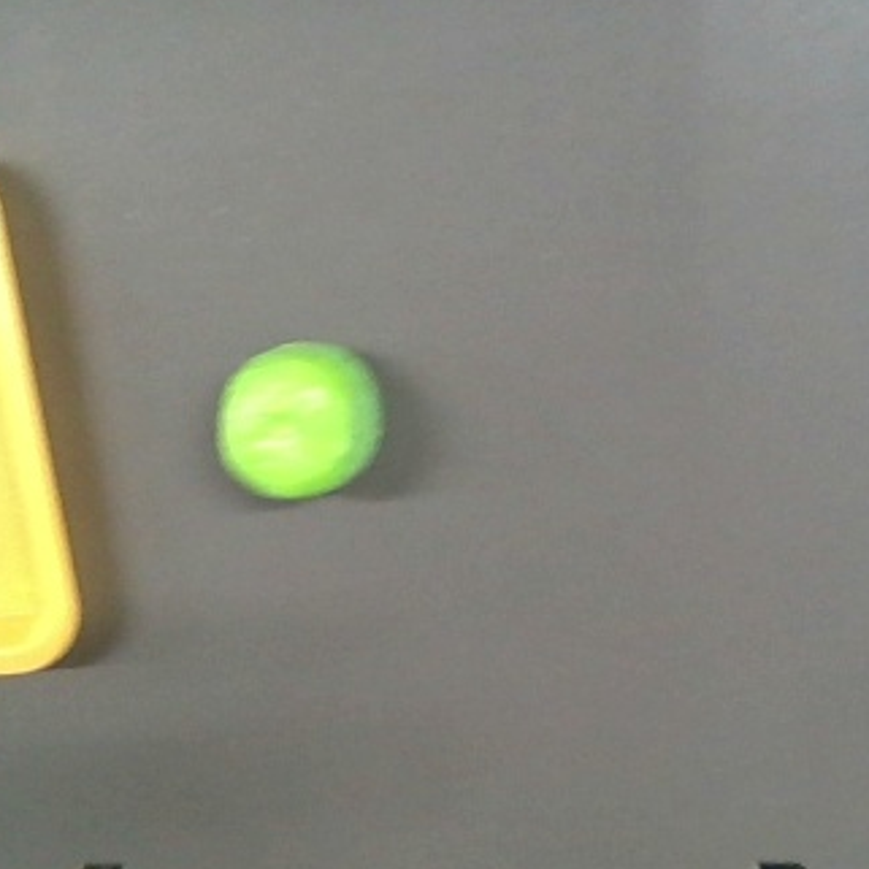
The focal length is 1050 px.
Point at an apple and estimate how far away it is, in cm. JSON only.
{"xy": [299, 420], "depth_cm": 46.3}
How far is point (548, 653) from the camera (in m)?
0.568
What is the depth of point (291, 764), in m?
0.585
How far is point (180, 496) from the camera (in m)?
0.551
